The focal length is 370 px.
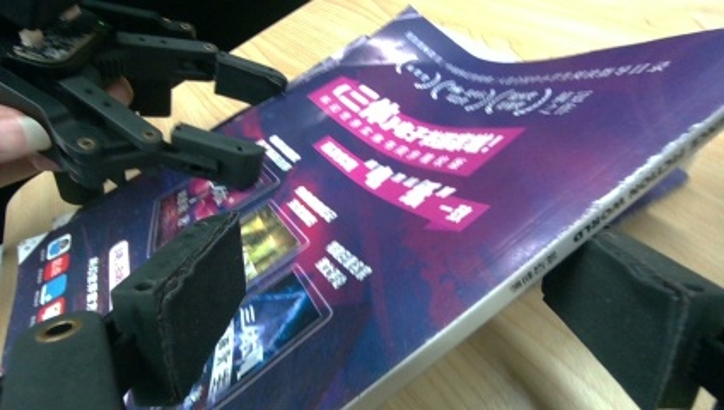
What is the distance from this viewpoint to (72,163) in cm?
15.6

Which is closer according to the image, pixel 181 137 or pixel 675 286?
pixel 675 286

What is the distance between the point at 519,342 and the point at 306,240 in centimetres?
9.1

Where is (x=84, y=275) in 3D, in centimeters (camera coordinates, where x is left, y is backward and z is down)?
(14.2, -18.9, 3.7)

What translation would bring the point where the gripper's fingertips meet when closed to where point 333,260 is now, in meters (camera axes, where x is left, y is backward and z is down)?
(0.019, -0.031, 0.015)

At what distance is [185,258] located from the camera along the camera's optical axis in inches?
2.86

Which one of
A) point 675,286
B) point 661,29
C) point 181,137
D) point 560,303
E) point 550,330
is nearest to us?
point 675,286

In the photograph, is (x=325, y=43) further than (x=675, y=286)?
Yes

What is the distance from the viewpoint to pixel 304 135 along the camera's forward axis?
20.5cm

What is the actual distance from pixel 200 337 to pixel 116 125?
0.13 meters

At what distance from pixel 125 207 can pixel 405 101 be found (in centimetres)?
17.0

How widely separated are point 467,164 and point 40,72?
18.9 centimetres

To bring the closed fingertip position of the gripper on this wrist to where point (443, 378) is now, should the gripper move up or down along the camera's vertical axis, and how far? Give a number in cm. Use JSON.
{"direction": "down", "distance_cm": 5.7}

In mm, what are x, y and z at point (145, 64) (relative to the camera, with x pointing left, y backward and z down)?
(122, -209, -80)

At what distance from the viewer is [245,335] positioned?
134 millimetres

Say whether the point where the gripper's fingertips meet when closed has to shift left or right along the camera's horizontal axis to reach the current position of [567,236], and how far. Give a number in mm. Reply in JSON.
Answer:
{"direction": "right", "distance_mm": 36}

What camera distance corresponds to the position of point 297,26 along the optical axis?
14.07 inches

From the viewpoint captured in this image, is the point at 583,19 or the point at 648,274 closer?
the point at 648,274

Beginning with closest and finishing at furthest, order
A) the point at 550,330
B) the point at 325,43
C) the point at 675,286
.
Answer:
the point at 675,286, the point at 550,330, the point at 325,43

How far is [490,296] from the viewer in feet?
0.32

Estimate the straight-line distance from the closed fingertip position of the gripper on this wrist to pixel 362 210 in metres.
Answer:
0.04

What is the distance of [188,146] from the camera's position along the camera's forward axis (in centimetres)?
16.4

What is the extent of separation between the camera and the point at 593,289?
3.09 inches

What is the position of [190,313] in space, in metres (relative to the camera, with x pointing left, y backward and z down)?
(0.033, -0.071, 0.021)

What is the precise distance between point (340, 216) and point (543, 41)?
0.554 feet

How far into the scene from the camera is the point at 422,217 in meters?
0.14

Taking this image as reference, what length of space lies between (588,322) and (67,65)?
0.22 metres
